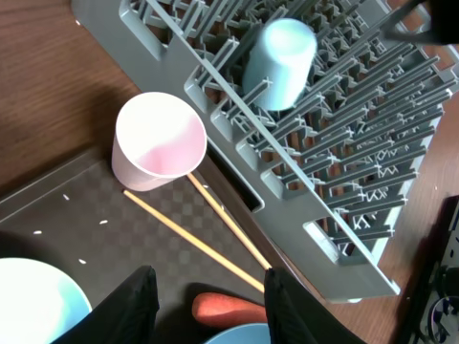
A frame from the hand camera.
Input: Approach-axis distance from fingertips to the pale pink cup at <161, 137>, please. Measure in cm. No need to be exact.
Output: 22
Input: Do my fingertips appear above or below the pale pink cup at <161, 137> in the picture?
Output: Below.
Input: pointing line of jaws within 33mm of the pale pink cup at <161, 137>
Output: No.
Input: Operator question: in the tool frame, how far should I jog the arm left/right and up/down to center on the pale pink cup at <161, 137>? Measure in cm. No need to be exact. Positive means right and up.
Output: (-5, -3)
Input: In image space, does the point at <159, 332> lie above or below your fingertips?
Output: Below.
